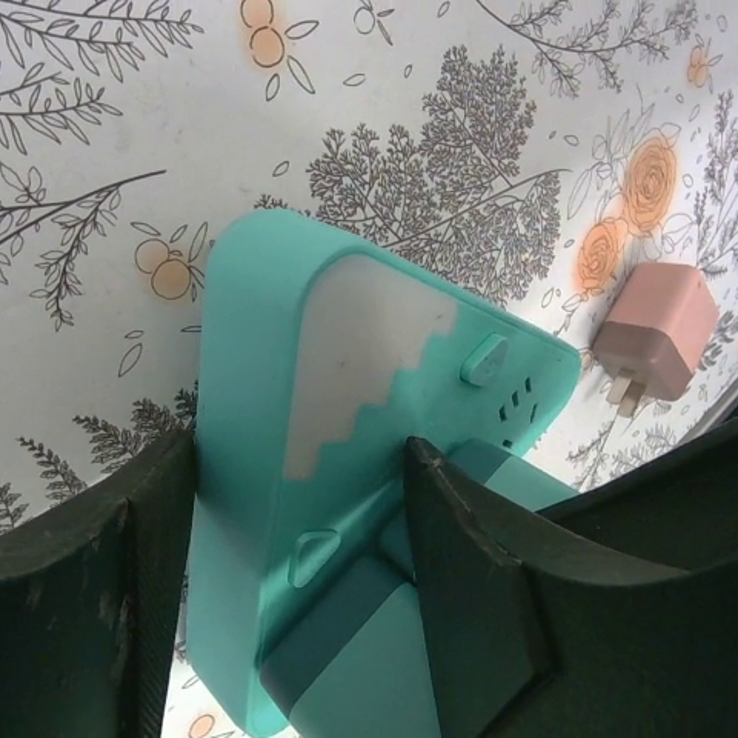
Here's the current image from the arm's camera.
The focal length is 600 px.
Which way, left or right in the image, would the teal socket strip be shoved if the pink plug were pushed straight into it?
left
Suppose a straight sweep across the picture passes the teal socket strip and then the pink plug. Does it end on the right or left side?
right
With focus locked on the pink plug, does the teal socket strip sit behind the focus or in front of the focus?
in front of the focus
